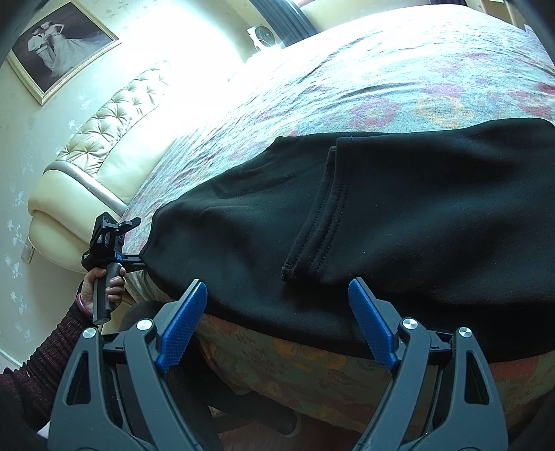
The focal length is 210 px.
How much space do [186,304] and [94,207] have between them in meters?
1.06

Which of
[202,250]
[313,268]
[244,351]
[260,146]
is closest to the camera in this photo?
[313,268]

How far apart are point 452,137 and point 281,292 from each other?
183mm

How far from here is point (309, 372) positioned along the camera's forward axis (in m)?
0.14

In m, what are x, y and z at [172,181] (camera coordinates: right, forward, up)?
(-0.327, 0.601, 0.131)

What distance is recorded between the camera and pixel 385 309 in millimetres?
82

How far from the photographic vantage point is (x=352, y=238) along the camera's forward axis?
0.455 ft

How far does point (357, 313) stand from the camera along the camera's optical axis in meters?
0.10

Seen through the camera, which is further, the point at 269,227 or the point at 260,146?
the point at 260,146

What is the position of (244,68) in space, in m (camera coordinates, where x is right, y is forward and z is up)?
(-0.298, 1.505, 1.365)

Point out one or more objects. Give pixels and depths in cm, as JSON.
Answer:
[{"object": "cream tufted headboard", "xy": [104, 139], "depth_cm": 80.1}, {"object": "flowered bedspread", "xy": [382, 80], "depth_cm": 27.8}]

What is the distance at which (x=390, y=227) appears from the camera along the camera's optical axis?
12.4 cm

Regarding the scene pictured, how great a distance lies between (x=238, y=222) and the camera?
0.730 ft

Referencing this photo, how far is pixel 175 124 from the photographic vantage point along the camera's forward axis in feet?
3.60

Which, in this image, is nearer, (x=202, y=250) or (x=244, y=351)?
(x=244, y=351)

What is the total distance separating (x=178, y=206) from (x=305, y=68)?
0.57m

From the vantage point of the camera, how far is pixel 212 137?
23.95 inches

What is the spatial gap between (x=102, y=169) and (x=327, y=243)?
1.16 metres
